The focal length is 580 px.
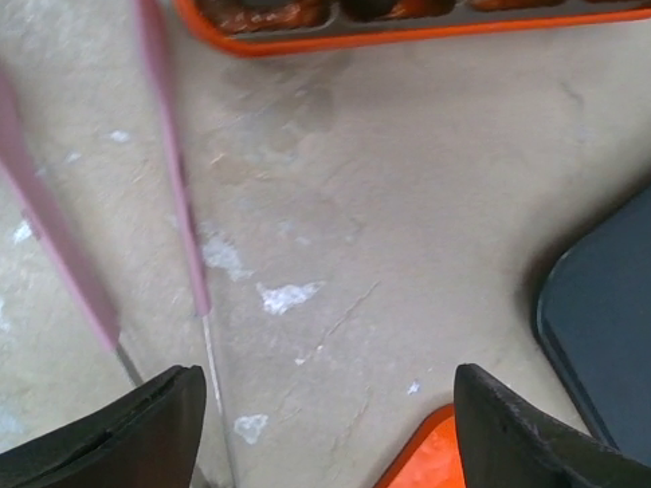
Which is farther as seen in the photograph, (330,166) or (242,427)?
(242,427)

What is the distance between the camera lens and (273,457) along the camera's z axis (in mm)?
290

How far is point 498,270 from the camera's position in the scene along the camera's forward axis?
0.937 feet

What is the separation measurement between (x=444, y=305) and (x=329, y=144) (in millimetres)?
100

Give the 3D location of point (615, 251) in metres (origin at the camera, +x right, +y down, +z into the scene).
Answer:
(0.154, 0.004, 0.296)

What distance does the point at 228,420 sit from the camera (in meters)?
0.278

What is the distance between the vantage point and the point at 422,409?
0.301 metres

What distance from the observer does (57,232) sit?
9.20 inches

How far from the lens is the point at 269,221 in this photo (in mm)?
253

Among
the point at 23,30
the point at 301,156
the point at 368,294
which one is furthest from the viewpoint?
the point at 368,294

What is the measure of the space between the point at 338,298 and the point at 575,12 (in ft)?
0.495

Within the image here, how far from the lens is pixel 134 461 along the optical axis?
0.328ft

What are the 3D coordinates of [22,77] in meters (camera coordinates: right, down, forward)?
(-0.109, -0.060, 0.218)

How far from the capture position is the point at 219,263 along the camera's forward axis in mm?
254

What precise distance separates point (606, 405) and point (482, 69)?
21.3 centimetres

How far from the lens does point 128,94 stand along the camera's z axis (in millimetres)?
227

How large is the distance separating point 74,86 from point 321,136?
9.5cm

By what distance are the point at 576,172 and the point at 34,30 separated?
0.784ft

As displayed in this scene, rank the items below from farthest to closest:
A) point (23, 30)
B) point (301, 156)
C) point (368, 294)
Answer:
point (368, 294) → point (301, 156) → point (23, 30)

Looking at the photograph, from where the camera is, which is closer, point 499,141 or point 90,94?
point 90,94

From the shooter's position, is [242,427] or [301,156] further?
[242,427]

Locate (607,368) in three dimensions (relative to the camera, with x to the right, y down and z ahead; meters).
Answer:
(0.164, 0.072, 0.320)

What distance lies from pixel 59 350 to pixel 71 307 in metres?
0.021
